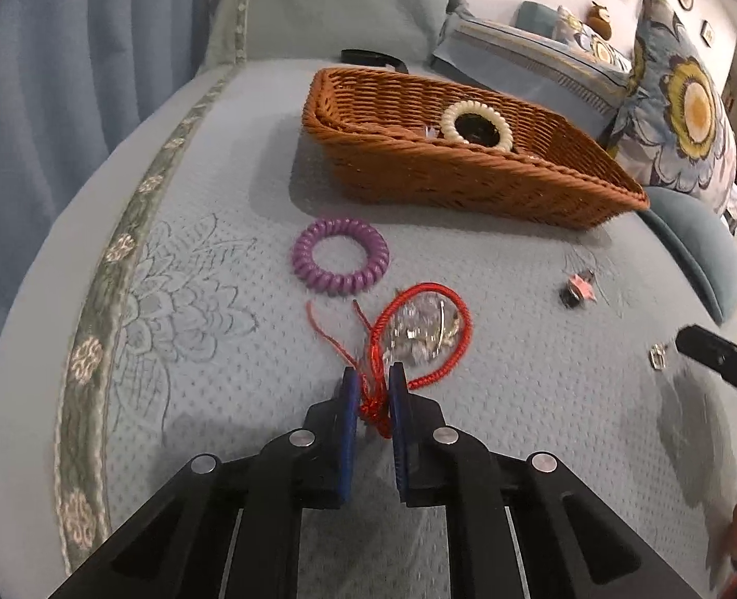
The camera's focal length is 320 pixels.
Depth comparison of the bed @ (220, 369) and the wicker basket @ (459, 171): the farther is the wicker basket.
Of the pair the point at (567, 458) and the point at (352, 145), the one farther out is the point at (352, 145).
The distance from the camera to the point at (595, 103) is 38.7 cm.
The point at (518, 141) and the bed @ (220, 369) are 37.1 cm apart.
